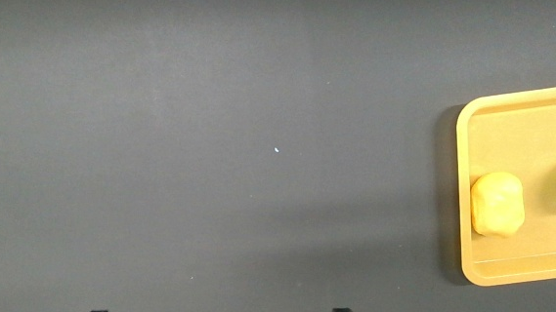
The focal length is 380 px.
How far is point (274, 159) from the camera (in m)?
0.530
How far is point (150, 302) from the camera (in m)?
0.568
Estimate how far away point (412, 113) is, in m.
0.519
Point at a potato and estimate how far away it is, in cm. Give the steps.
Position in the image: (496, 204)
Edge pixels: (497, 172), (497, 235)
Apparent span = 235 − 172 = 63 px
Actual span ≈ 8.4 cm
Distance from the camera = focal length × actual span / apparent span = 380 × 8.4 / 63 = 50.7 cm
